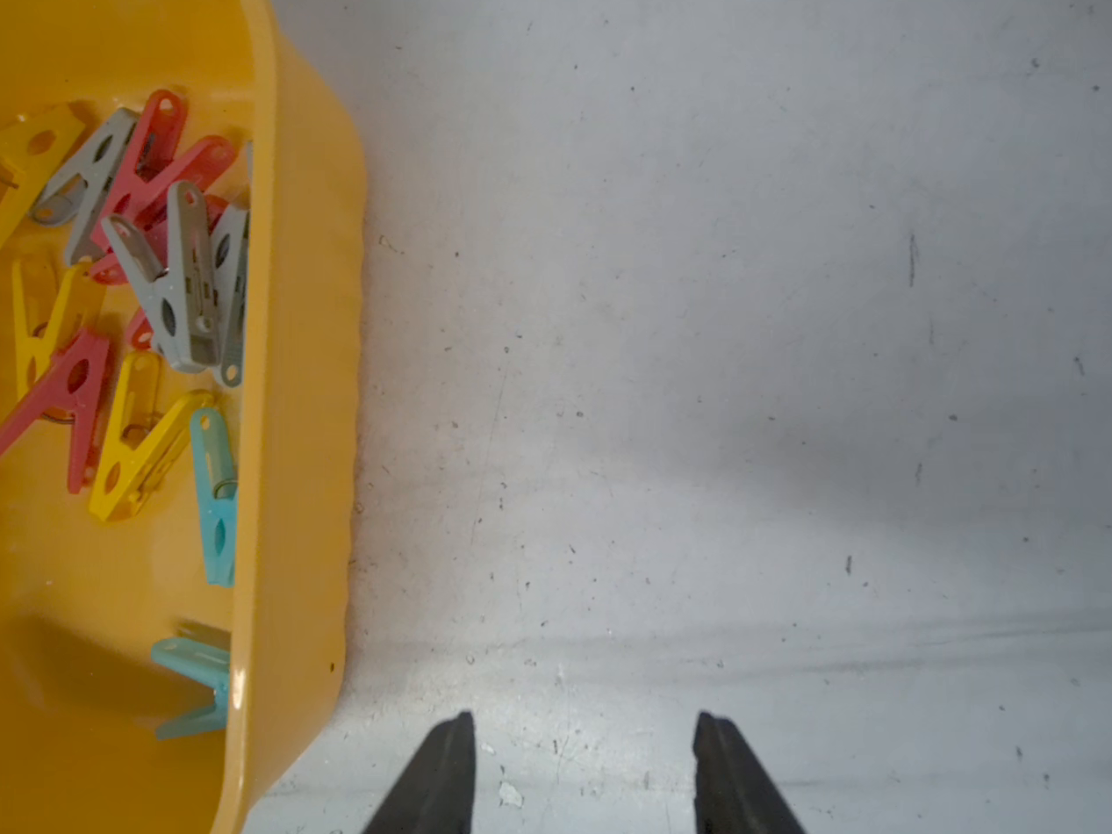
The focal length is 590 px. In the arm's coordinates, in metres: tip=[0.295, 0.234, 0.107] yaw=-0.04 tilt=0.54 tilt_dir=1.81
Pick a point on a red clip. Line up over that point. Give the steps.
Red clip: pixel (70, 388)
Going straight down, the gripper lands at: (638, 605)
Offset right in the image ≈ -0.202 m
Offset up in the image ≈ 0.064 m
Image right, in the arm's axes = (cos(yaw), sin(yaw)) = (cos(-0.04), sin(-0.04)) = (0.999, -0.040)
Image up, in the arm's axes = (-sin(yaw), cos(yaw)) = (0.040, 0.999)
Move = offset right · image right + offset up · image up = -0.202 · (0.999, -0.040) + 0.064 · (0.040, 0.999) = (-0.199, 0.072) m
Target = tip + move = (0.295, 0.234) + (-0.199, 0.072) = (0.096, 0.306) m
Distance to move = √((-0.199)² + 0.072²) = 0.212 m
Lined up already (within 0.02 m)? 0.212 ≥ 0.02, so no
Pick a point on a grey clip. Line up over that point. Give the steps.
Grey clip: pixel (75, 190)
Going straight down, the gripper lands at: (638, 605)
Offset right in the image ≈ -0.202 m
Offset up in the image ≈ 0.131 m
Image right, in the arm's axes = (cos(yaw), sin(yaw)) = (cos(-0.04), sin(-0.04)) = (0.999, -0.040)
Image up, in the arm's axes = (-sin(yaw), cos(yaw)) = (0.040, 0.999)
Move = offset right · image right + offset up · image up = -0.202 · (0.999, -0.040) + 0.131 · (0.040, 0.999) = (-0.197, 0.139) m
Target = tip + move = (0.295, 0.234) + (-0.197, 0.139) = (0.098, 0.373) m
Distance to move = √((-0.197)² + 0.139²) = 0.241 m
Lined up already (within 0.02 m)? 0.241 ≥ 0.02, so no
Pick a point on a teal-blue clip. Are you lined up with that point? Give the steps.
Teal-blue clip: pixel (211, 443)
Going straight down, the gripper lands at: (638, 605)
Offset right in the image ≈ -0.145 m
Offset up in the image ≈ 0.046 m
Image right, in the arm's axes = (cos(yaw), sin(yaw)) = (cos(-0.04), sin(-0.04)) = (0.999, -0.040)
Image up, in the arm's axes = (-sin(yaw), cos(yaw)) = (0.040, 0.999)
Move = offset right · image right + offset up · image up = -0.145 · (0.999, -0.040) + 0.046 · (0.040, 0.999) = (-0.143, 0.052) m
Target = tip + move = (0.295, 0.234) + (-0.143, 0.052) = (0.152, 0.286) m
Distance to move = √((-0.143)² + 0.052²) = 0.152 m
Lined up (within 0.02 m)? 0.152 ≥ 0.02, so no
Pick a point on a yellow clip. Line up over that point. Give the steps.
Yellow clip: pixel (29, 147)
Going straight down, the gripper lands at: (638, 605)
Offset right in the image ≈ -0.214 m
Offset up in the image ≈ 0.144 m
Image right, in the arm's axes = (cos(yaw), sin(yaw)) = (cos(-0.04), sin(-0.04)) = (0.999, -0.040)
Image up, in the arm's axes = (-sin(yaw), cos(yaw)) = (0.040, 0.999)
Move = offset right · image right + offset up · image up = -0.214 · (0.999, -0.040) + 0.144 · (0.040, 0.999) = (-0.208, 0.152) m
Target = tip + move = (0.295, 0.234) + (-0.208, 0.152) = (0.087, 0.386) m
Distance to move = √((-0.208)² + 0.152²) = 0.258 m
Lined up already (within 0.02 m)? 0.258 ≥ 0.02, so no
